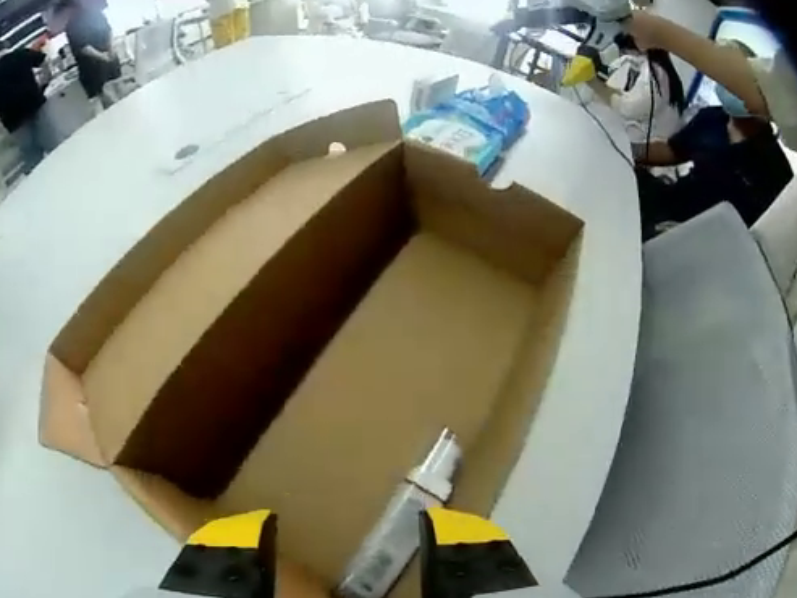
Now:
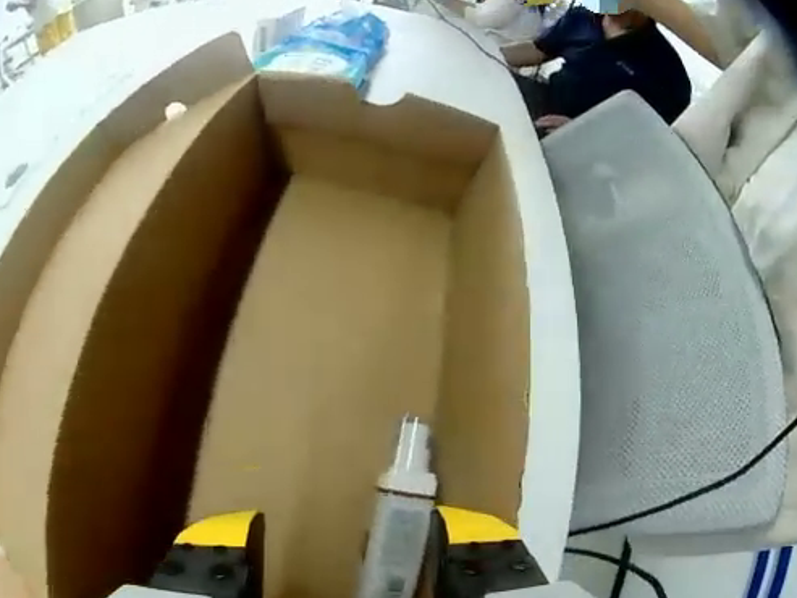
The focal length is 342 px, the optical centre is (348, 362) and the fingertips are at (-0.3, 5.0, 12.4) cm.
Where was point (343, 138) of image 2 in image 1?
[465, 207]
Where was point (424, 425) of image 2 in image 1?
[457, 446]
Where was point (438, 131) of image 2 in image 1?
[536, 219]
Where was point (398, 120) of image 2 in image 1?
[506, 203]
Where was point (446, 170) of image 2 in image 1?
[540, 252]
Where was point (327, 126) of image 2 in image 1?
[452, 195]
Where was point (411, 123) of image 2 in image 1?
[516, 208]
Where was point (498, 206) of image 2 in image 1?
[564, 286]
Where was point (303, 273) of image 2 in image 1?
[403, 314]
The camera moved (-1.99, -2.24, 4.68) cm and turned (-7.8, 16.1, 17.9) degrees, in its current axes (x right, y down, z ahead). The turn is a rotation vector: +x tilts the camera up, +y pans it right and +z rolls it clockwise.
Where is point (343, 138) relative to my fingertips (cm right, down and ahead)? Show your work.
In image 1: (465, 207)
Lens distortion: too large to triangulate
Depth by eye ≈ 18.9 cm
Right of the camera ≈ -0.3 cm
Down from the camera ≈ -14.6 cm
From the fingertips = (right, down, depth) - fingertips = (-0.3, -14.6, 18.9) - (-0.3, 5.0, 12.4) = (0.0, -19.6, 6.5) cm
Between the fingers? no
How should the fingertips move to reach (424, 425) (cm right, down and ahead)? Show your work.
In image 1: (457, 446)
Lens distortion: too large to triangulate
Depth by eye ≈ 16.7 cm
Right of the camera ≈ 3.8 cm
Down from the camera ≈ 3.2 cm
From the fingertips = (right, down, depth) - fingertips = (3.8, 3.2, 16.7) - (-0.3, 5.0, 12.4) = (4.1, -1.8, 4.3) cm
Between the fingers? no
